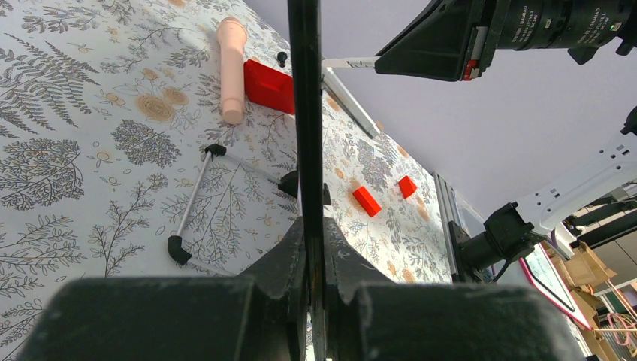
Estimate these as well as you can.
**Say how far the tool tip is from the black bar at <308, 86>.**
approximately 89 mm

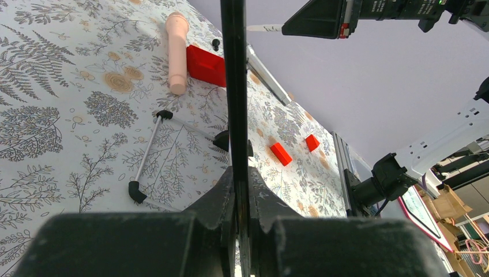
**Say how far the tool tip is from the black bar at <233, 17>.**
approximately 101 mm

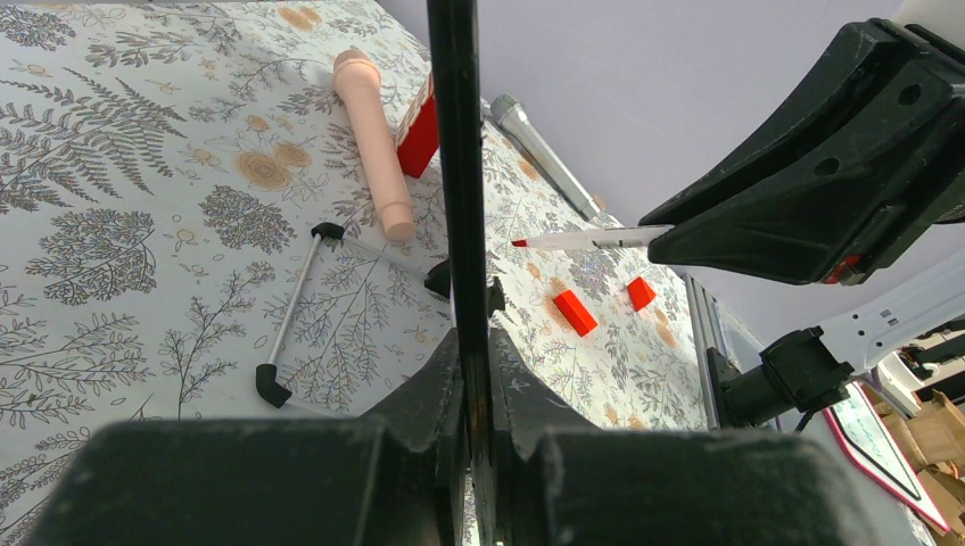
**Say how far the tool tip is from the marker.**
approximately 108 mm

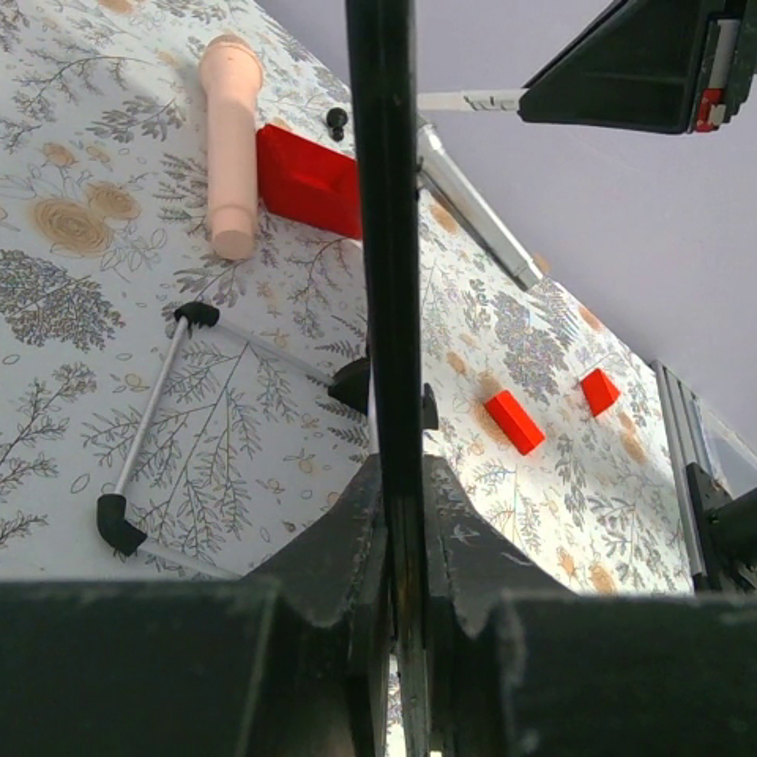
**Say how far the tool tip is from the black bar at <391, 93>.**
approximately 96 mm

